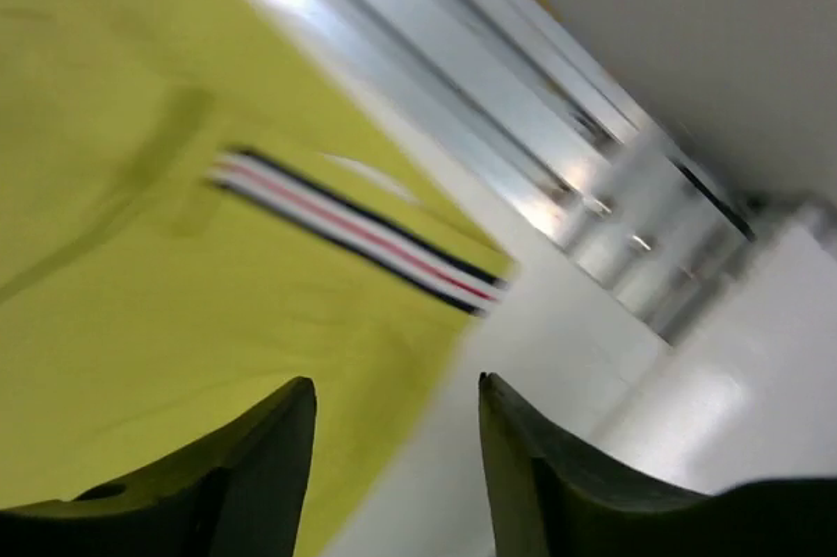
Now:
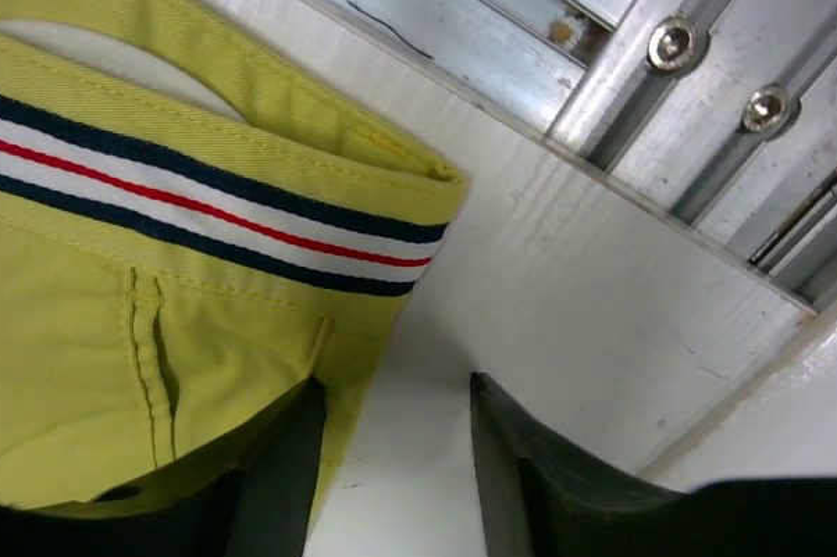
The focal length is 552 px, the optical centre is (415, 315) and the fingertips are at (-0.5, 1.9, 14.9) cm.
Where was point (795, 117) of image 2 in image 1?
[662, 252]
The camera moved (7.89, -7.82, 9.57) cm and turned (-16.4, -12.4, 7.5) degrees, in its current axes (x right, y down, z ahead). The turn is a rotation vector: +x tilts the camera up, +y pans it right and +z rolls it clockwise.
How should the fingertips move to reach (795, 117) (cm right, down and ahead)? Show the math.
Match in image 1: (662, 252)
Lens distortion: small
Corrected for the turn = (662, 252) rotated by (16.4, 12.4, -7.5) degrees = (833, 9)
Parallax in y = 9 − 117 = -108 px
Pixels from centre = 9 − 315 = -306 px
Depth = (focal length × move down − pixels from centre × move ahead) ÷ parallax = (552 × (-7.82) − (-306) × 9.57) ÷ (-108) = (-4316.64 − (-2928.42)) ÷ (-108) = -1388.22 ÷ (-108) = 12.9 cm
Right of the camera = (x − centre x) × depth ÷ focal length = (795 − 415) × 12.9 ÷ 552 = 8.9 cm
Down from the camera = (y − centre y) × depth ÷ focal length = (117 − 315) × 12.9 ÷ 552 = -4.6 cm
Offset = (right, down, depth) − fingertips = (8.9, -4.6, 12.9) − (-0.5, 1.9, 14.9) = (9.4, -6.5, -2.0) cm
If I closed now, would that point be between the fingertips? no
